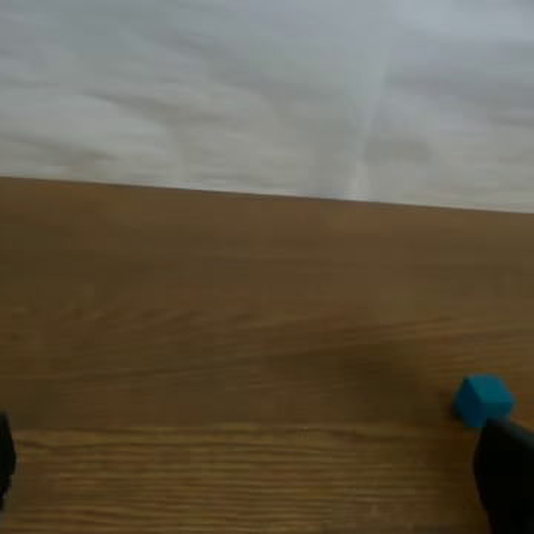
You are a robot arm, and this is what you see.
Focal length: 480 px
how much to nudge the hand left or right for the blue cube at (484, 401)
Right 15.9 centimeters
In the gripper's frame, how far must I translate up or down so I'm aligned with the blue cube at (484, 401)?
Down 15.8 centimeters
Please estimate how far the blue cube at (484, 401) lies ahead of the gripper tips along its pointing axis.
19.7 centimeters
